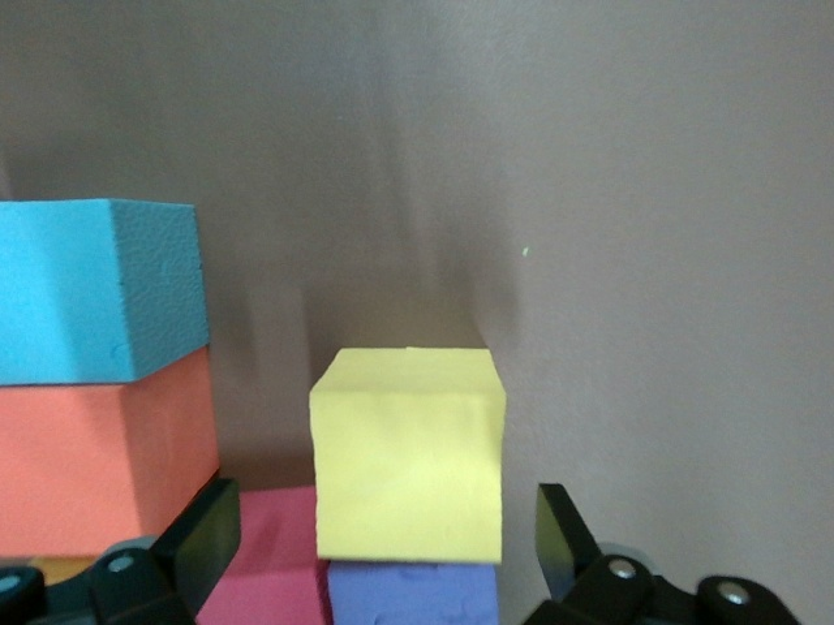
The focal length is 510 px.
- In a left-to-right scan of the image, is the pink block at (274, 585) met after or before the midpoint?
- Before
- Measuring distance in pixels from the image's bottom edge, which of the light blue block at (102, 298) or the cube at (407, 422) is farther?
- The light blue block
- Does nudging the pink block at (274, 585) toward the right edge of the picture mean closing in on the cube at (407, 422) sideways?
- Yes
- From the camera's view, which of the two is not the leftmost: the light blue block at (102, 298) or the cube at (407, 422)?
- The cube
